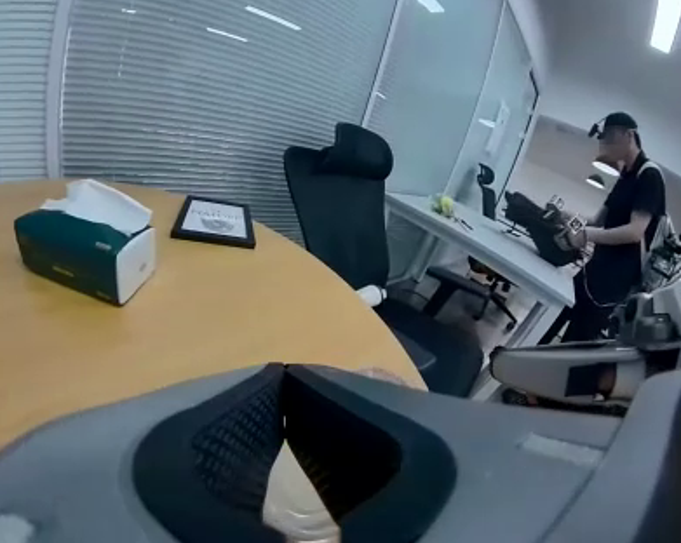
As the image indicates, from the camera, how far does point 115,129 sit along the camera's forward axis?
472 mm

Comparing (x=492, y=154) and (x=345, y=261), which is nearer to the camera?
(x=345, y=261)

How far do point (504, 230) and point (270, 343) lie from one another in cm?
173.0

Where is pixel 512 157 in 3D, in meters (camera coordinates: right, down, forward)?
(2.106, -1.272, 2.815)

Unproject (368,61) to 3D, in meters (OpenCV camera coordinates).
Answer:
(0.150, -0.824, 0.876)

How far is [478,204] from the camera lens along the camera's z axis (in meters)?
2.553

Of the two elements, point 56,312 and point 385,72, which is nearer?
point 56,312

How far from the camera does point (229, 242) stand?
428mm

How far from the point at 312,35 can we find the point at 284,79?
18.9 centimetres

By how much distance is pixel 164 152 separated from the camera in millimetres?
597

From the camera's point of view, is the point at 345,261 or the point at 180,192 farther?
the point at 345,261

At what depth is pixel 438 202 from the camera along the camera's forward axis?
1326 millimetres

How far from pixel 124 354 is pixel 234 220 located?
1.182 feet

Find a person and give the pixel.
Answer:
(622, 216)

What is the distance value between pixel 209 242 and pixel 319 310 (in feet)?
0.733

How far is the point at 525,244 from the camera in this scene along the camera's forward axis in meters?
1.448

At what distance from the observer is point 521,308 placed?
241.8 cm

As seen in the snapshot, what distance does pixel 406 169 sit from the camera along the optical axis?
143.2cm
